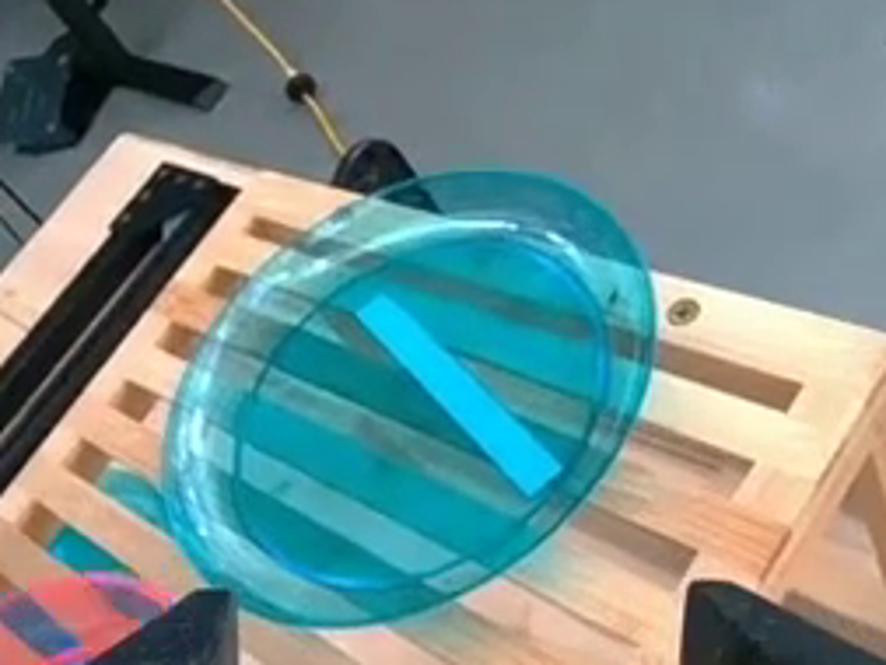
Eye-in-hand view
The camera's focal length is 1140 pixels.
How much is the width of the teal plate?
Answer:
155 mm
